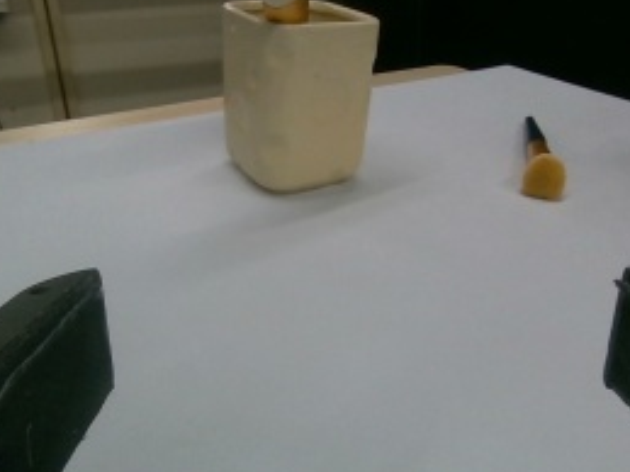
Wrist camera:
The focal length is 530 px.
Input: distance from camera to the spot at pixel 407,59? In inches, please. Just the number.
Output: 62.0
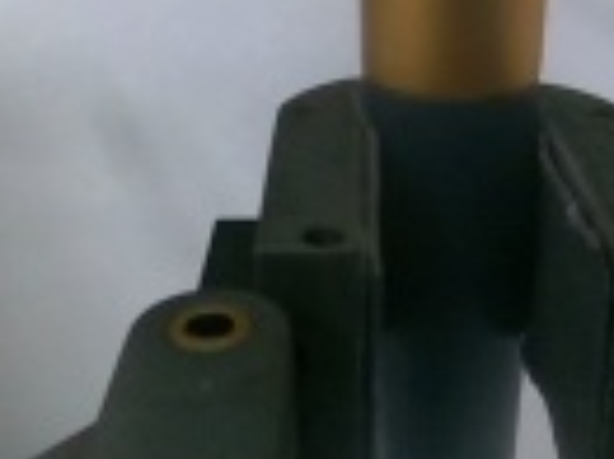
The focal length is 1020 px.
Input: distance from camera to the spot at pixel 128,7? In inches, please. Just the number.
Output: 14.5
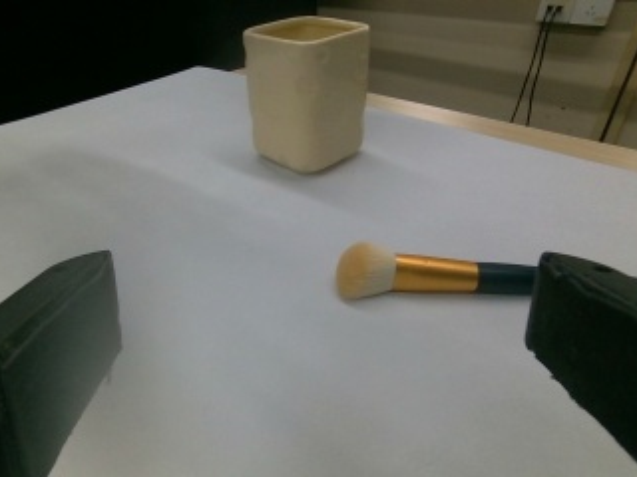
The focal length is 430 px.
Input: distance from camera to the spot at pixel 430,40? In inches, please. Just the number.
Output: 57.4
